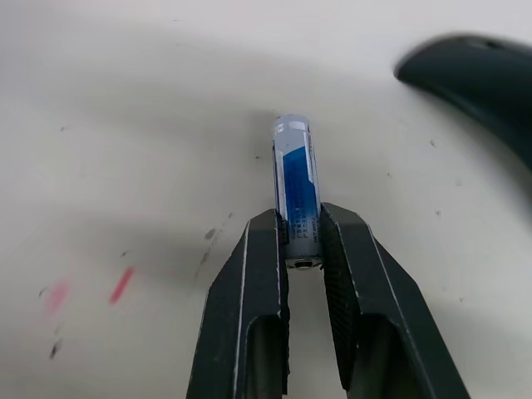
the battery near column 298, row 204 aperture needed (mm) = 13
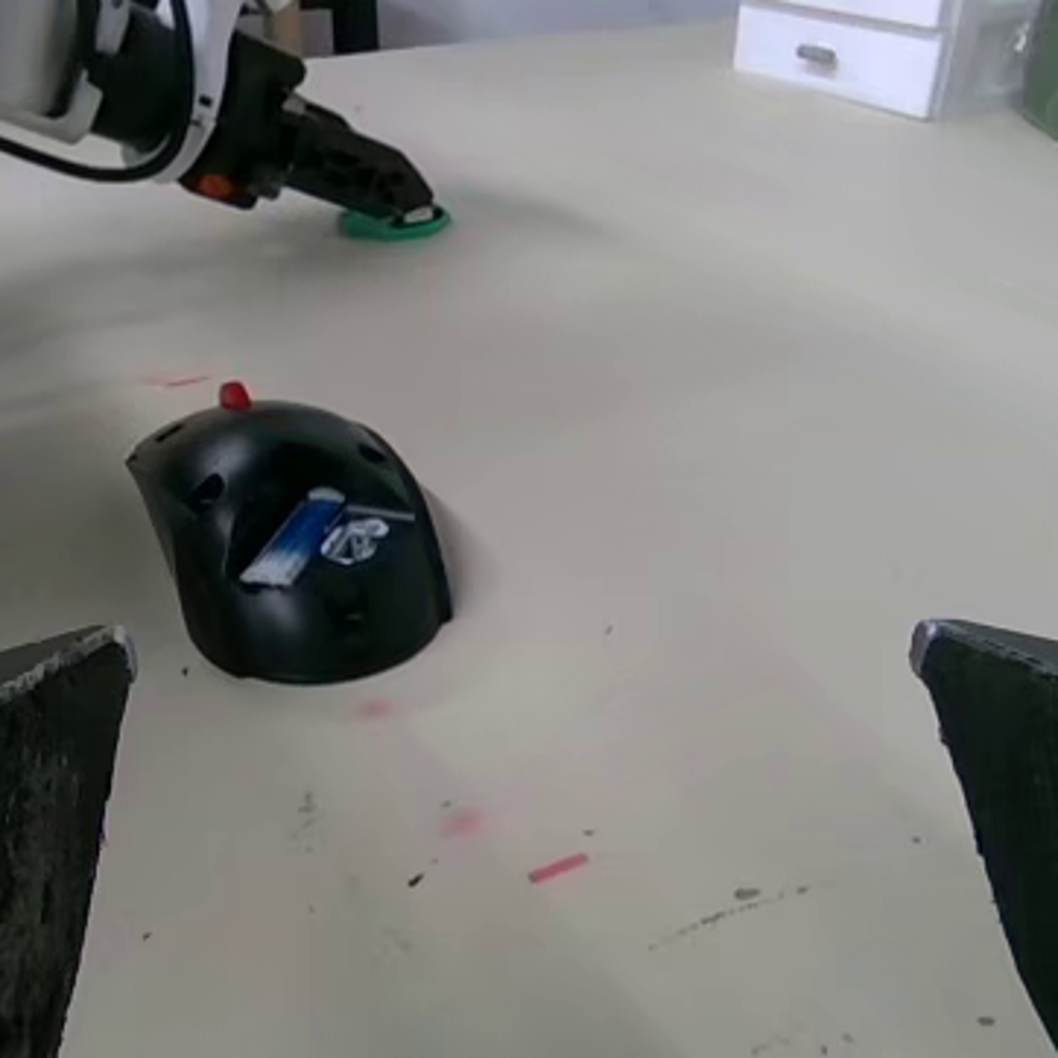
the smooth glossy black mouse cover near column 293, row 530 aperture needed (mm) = 57
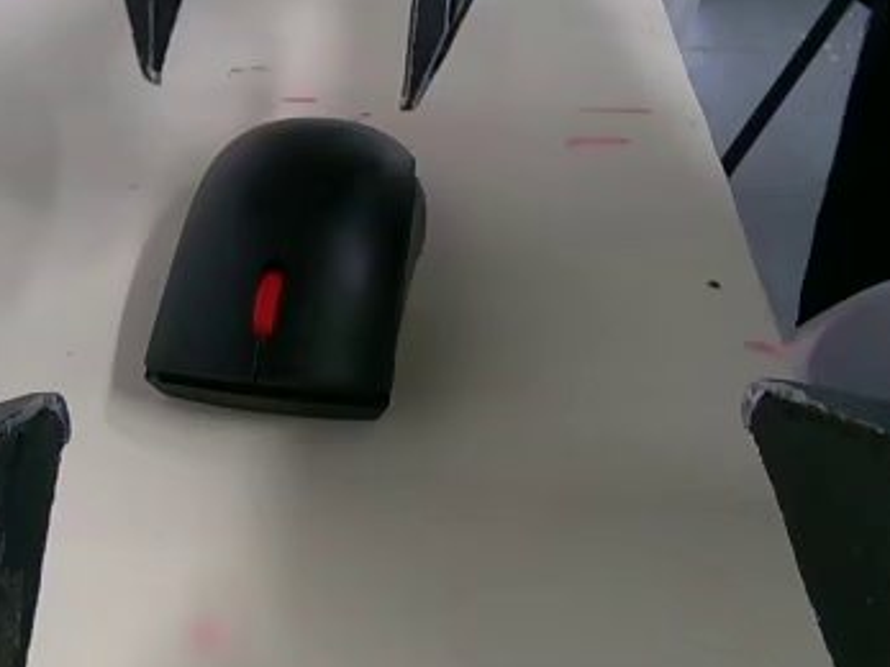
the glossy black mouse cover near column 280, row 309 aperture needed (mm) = 58
